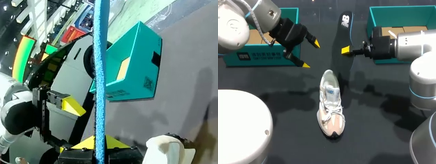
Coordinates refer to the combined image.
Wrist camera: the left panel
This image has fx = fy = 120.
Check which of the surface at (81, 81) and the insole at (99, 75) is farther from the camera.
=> The surface at (81, 81).
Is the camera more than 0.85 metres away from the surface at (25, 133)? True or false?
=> True.
